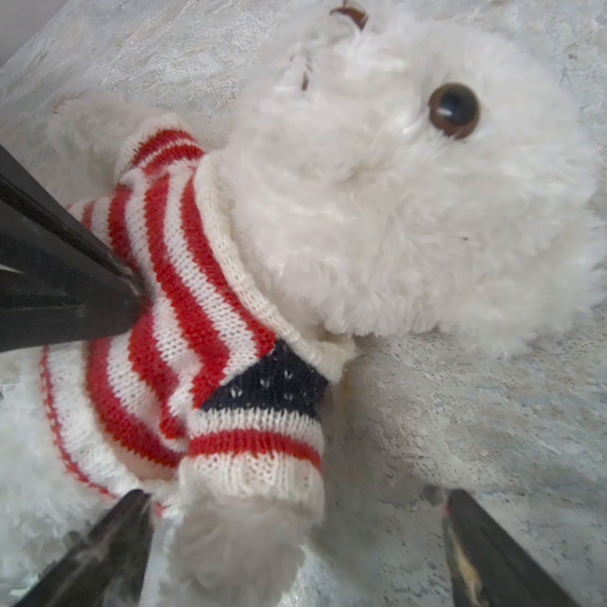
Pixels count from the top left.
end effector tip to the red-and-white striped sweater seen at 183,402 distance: 43 millimeters
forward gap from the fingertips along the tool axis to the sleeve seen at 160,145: 112 millimeters
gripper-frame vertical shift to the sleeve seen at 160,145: 68 millimeters up
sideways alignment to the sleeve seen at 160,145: 53 millimeters left
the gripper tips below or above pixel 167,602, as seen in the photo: above
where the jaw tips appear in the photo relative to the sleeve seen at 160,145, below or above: below
